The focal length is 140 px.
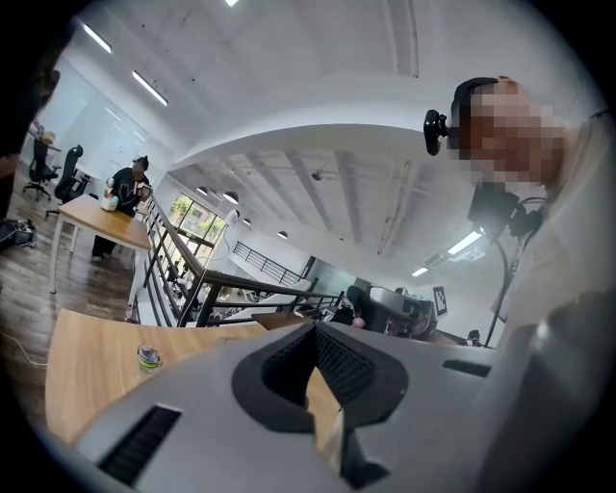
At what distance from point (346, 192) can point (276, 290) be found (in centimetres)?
279.3

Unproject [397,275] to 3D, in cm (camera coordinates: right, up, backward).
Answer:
(363.7, -108.4, -545.2)

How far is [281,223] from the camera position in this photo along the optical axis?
675.9 centimetres

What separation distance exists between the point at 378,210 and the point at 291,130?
307.9cm

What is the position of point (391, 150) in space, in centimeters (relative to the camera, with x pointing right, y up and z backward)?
(49.1, 60.0, -71.4)

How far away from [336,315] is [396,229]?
106.15 inches

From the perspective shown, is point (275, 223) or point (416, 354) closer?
point (416, 354)

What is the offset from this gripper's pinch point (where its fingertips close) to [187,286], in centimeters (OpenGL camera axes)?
(-89.4, -21.2, -74.3)

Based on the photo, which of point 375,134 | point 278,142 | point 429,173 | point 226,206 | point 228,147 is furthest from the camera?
point 226,206

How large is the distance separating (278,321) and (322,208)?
3.978m

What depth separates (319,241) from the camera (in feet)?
20.566

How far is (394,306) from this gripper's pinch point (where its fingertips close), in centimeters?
14.4

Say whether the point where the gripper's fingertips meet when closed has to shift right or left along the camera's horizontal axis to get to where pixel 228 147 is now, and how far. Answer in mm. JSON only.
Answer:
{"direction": "left", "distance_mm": 1010}

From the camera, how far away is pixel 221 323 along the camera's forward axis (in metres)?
0.966

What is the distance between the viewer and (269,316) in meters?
1.371

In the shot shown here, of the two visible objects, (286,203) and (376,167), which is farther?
(286,203)

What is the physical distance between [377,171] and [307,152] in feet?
5.085

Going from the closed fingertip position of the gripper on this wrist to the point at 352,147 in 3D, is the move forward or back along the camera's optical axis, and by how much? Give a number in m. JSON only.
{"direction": "forward", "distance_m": 0.731}

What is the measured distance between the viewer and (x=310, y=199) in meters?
4.366

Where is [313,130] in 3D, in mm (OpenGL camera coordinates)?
(22, 823, -839)

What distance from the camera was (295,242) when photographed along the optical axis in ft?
21.160

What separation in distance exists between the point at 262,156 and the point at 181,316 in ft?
13.233

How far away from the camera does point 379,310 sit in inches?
7.61

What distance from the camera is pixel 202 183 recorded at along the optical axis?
4.904m

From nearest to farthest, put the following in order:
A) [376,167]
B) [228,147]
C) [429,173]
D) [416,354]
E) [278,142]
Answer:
[416,354] < [278,142] < [228,147] < [429,173] < [376,167]

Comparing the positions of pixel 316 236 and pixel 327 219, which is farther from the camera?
pixel 316 236

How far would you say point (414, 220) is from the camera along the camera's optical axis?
2883mm
